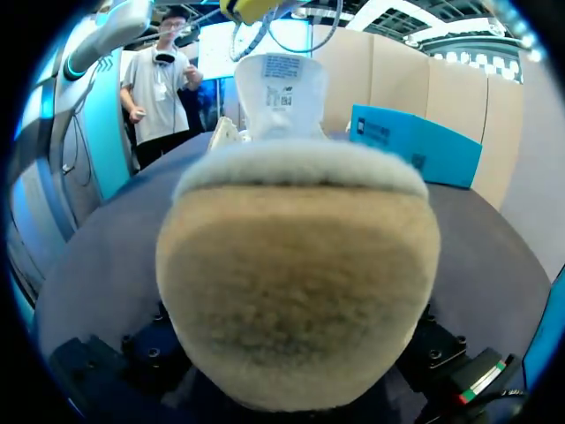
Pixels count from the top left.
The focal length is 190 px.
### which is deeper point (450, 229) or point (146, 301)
Farther: point (450, 229)

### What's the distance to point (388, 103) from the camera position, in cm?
Roughly 159 cm.

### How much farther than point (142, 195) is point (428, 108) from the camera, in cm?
129 cm.

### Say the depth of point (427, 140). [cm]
Looks like 29 cm.

